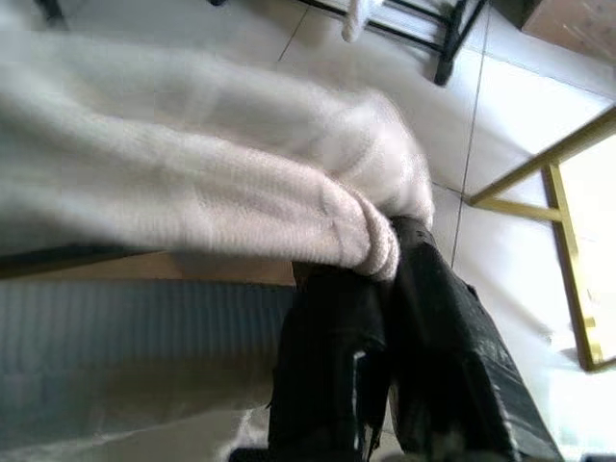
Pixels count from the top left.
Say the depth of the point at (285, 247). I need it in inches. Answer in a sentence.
The estimated depth of the point at (285, 247) from the camera is 2.4in.
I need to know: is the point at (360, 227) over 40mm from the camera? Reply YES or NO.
YES
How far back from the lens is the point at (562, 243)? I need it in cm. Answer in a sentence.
The point at (562, 243) has a depth from the camera of 87.2cm.
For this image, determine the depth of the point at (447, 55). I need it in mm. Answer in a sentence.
The point at (447, 55) lies at roughly 1011mm from the camera.
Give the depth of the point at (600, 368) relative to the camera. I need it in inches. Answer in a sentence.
The camera is separated from the point at (600, 368) by 29.7in.
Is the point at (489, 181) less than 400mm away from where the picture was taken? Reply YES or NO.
NO
